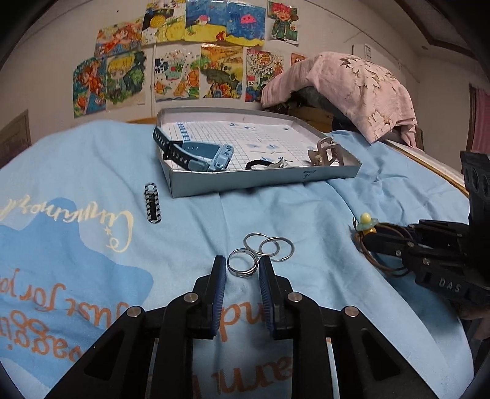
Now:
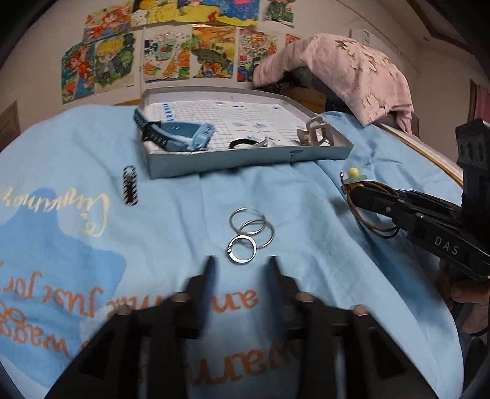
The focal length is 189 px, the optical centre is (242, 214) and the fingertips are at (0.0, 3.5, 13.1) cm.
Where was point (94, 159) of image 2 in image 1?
[115, 175]
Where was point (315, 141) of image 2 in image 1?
[326, 161]
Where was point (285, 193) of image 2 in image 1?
[300, 213]
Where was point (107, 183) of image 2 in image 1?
[130, 199]
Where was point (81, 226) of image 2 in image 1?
[105, 241]
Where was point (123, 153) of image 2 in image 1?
[143, 170]
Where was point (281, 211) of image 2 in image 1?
[299, 229]
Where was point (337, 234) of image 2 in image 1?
[348, 249]
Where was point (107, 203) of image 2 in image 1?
[131, 219]
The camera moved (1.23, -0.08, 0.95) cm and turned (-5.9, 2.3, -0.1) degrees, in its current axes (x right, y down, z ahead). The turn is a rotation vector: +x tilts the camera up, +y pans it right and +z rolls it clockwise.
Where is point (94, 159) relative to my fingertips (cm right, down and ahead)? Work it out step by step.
In image 1: (115, 175)
Lens distortion: too large to triangulate
Estimated depth ~ 16.0 cm
Right of the camera ~ -16.8 cm
Down from the camera ~ -6.2 cm
Offset = (right, down, depth) - fingertips = (-16.8, -6.2, 16.0) - (0.0, 3.5, 13.1) = (-16.8, -9.7, 2.9) cm
Between the fingers? no
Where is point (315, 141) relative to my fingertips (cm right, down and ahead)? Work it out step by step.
In image 1: (326, 161)
Lens distortion: too large to triangulate
Estimated depth ~ 27.0 cm
Right of the camera ~ 11.7 cm
Down from the camera ~ -11.5 cm
Offset = (right, down, depth) - fingertips = (11.7, -11.5, 27.0) - (0.0, 3.5, 13.1) = (11.7, -15.0, 13.9) cm
Between the fingers? no
